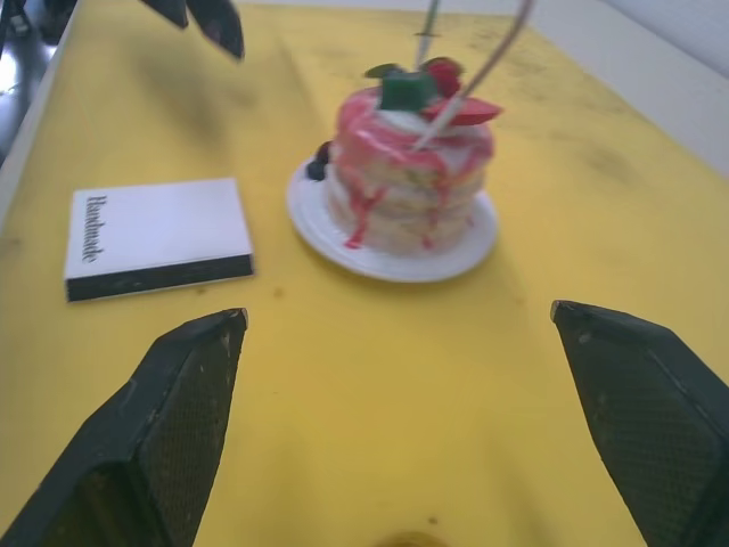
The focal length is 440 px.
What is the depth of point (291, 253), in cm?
23.6
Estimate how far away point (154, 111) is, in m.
0.30
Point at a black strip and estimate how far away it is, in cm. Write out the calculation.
Location: (115, 284)
Endpoints: (66, 290), (252, 265)
Apparent size = √((252 - 66)² + (290 - 265)²) = 188 px
True size ≈ 8.4 cm
Distance = focal length × true size / apparent size = 440 × 8.4 / 188 = 19.7 cm
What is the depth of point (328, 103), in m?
0.34
